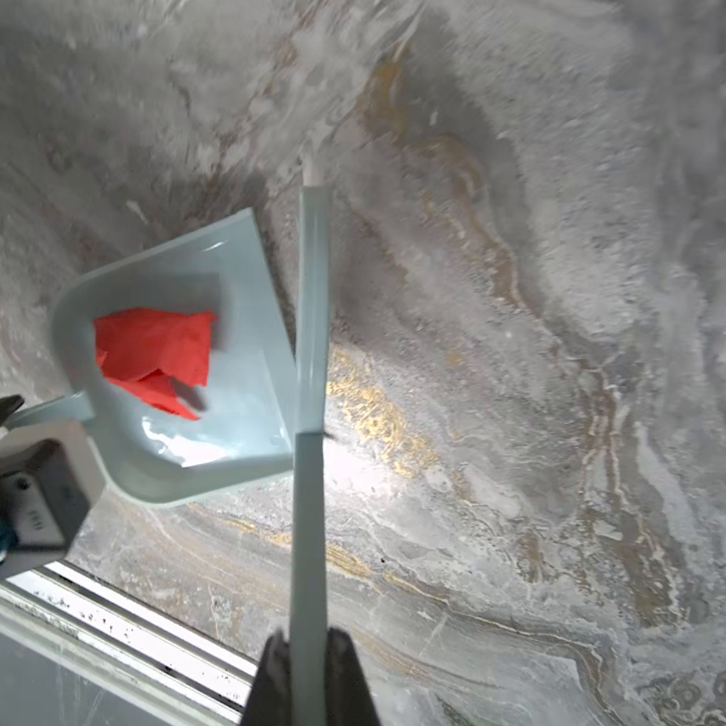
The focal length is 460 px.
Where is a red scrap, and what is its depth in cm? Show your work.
Location: (152, 345)
Edges: (97, 354), (208, 366)
Span in the image = √((208 − 97)² + (366 − 354)²) = 112 px
Physical span ≈ 5.6 cm
Distance from the camera = focal length × physical span ÷ span in the image = 460 × 5.6 ÷ 112 = 23.0 cm
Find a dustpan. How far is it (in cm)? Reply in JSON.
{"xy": [171, 459], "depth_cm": 27.8}
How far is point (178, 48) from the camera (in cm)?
22.8
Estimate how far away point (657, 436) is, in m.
0.231
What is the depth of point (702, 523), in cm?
23.8
